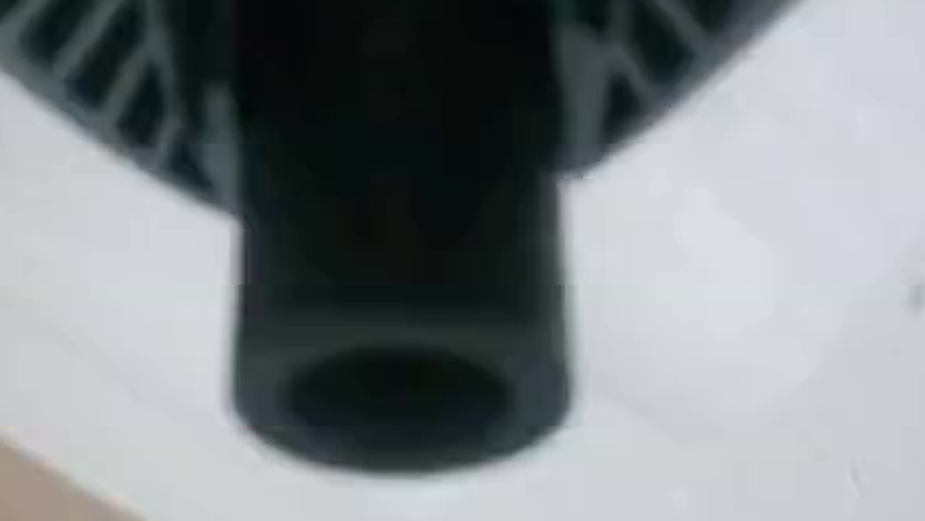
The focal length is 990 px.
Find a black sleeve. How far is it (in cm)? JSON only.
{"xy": [400, 224], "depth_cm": 10.0}
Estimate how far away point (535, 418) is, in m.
0.11
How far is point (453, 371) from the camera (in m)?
0.12
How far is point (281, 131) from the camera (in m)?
0.11
